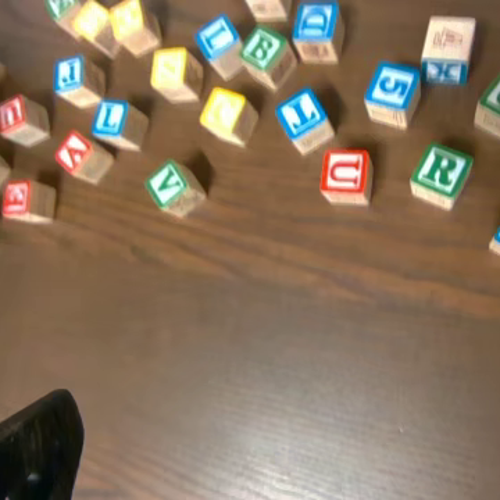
The z-distance from the camera to the cropped cube at column 395, row 89 is 11.9 in.
A gripper closing on the cropped cube at column 395, row 89 needs an opening of about 1.4 in.
